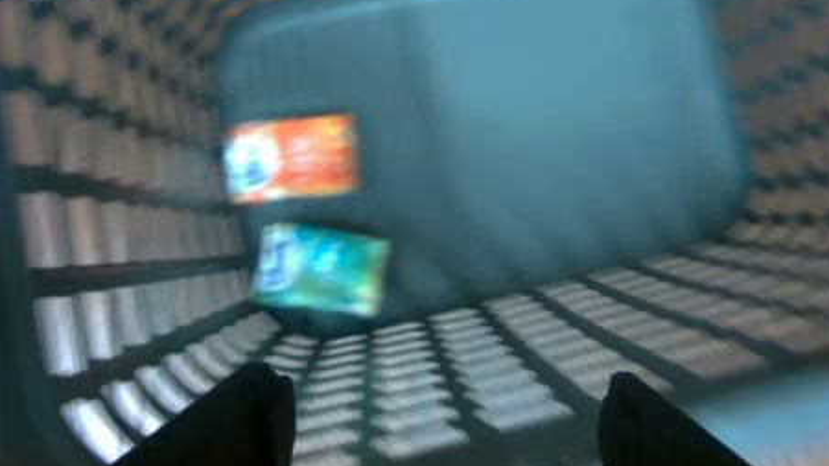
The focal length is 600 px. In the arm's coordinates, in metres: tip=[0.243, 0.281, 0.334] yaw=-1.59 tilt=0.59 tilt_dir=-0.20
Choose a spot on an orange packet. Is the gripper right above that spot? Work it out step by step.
Orange packet: at (286, 155)
Going straight down, the gripper lands at: (385, 295)
Offset right in the image ~ -0.065 m
Offset up in the image ~ 0.089 m
Image right, in the arm's axes = (cos(yaw), sin(yaw)) = (cos(-1.59), sin(-1.59)) = (-0.019, -1.000)
Image up, in the arm's axes = (-sin(yaw), cos(yaw)) = (1.000, -0.019)
Move = offset right * image right + offset up * image up = -0.065 * (-0.019, -1.000) + 0.089 * (1.000, -0.019) = (0.090, 0.063) m
New position = tip + move = (0.243, 0.281) + (0.090, 0.063) = (0.333, 0.344) m
Distance to move = sqrt(0.090**2 + 0.063**2) = 0.110 m
Lined up (within 0.02 m)? 0.110 >= 0.02, so no
